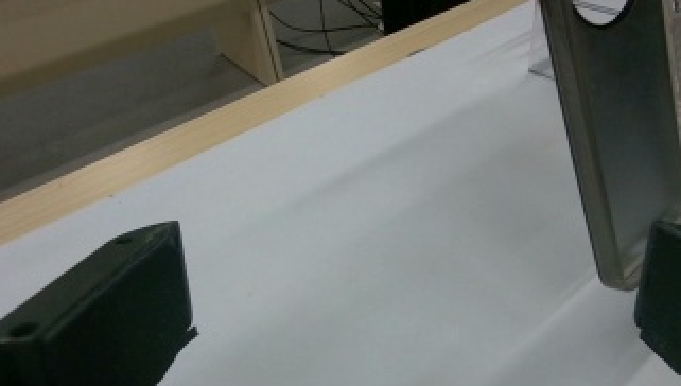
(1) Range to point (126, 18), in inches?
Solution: 57.2
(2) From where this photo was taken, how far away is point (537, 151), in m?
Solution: 0.337
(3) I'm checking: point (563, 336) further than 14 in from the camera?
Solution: no
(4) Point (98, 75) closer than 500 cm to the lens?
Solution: yes
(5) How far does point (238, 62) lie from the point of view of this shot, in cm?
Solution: 208.4
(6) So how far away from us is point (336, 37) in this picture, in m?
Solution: 2.073
